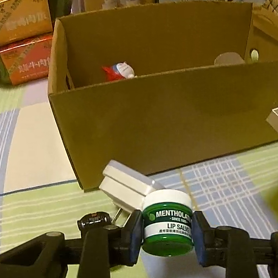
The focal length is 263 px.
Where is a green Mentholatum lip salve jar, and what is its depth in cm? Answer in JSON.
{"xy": [166, 223], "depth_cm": 13.3}
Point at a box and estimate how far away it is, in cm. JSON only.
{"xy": [175, 112], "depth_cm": 23.8}
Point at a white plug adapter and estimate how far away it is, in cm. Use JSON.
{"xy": [128, 187], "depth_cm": 21.7}
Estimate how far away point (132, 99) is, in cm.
21.2
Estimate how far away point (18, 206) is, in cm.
25.8
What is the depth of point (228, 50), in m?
0.452
